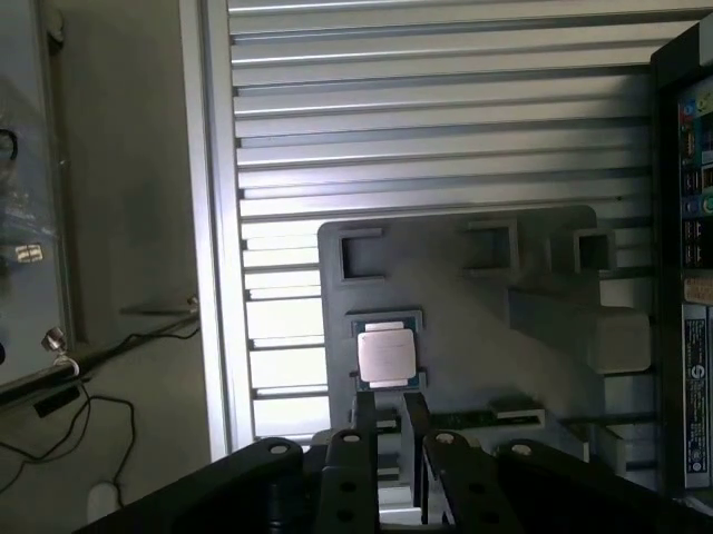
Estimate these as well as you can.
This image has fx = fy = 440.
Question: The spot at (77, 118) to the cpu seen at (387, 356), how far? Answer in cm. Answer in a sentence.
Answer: The cpu seen at (387, 356) lies at a distance from the spot at (77, 118) of about 121.2 cm.

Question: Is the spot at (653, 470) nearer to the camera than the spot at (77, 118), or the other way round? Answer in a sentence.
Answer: Of the spot at (77, 118) and the spot at (653, 470), the one in front from the camera's view is the spot at (653, 470).

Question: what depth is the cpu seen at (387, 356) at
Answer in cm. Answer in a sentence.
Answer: Seen from the camera, the cpu seen at (387, 356) lies at a depth of 32.0 cm.

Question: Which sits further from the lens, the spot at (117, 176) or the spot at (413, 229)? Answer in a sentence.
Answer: Comparing the spot at (117, 176) and the spot at (413, 229), the more distant object is the spot at (117, 176).

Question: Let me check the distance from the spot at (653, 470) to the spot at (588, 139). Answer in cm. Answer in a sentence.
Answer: Between the spot at (653, 470) and the spot at (588, 139), the distance is 26.7 cm.

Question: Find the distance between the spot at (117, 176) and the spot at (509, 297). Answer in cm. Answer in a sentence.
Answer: The direct distance between the spot at (117, 176) and the spot at (509, 297) works out to 113.5 cm.

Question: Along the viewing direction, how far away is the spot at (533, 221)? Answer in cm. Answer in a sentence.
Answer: The distance from the camera to the spot at (533, 221) is 33.2 cm.

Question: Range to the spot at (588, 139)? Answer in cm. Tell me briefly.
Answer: The depth at the spot at (588, 139) is 33.6 cm.

